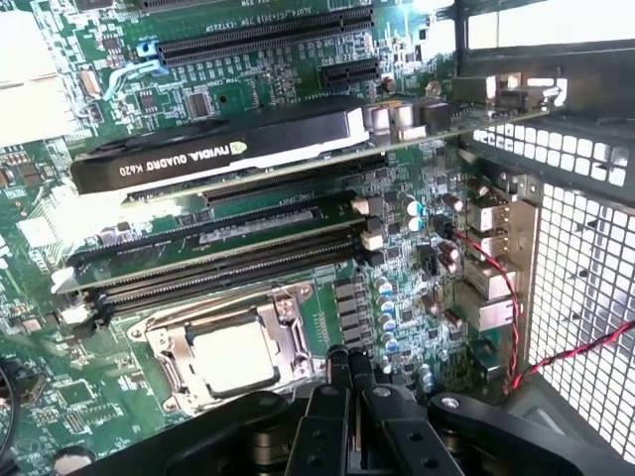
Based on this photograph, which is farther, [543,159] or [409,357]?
[409,357]

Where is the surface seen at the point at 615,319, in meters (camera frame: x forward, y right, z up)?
(0.156, 0.121, -0.031)

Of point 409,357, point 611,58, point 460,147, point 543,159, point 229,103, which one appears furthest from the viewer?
point 409,357

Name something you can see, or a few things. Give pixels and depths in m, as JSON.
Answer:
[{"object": "motherboard", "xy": [148, 89], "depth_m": 0.164}, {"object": "graphics card", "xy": [214, 149], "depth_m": 0.112}, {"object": "cpu", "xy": [234, 357], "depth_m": 0.220}]

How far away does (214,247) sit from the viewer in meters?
0.171

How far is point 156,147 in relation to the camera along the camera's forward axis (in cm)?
11.2

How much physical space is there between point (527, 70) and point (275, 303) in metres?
0.157

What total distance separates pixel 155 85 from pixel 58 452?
22.3 centimetres

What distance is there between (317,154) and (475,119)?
5.7 centimetres

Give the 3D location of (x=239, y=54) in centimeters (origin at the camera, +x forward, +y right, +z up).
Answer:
(16.5, -3.3, 8.0)

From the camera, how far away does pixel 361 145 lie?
0.123 metres

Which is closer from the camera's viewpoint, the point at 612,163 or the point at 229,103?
the point at 612,163

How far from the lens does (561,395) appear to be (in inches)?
8.04

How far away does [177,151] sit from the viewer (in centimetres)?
11.1

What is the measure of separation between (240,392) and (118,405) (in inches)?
2.82

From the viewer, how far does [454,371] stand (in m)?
0.272

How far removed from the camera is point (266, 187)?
0.181 meters

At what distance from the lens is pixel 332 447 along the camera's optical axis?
0.076 metres
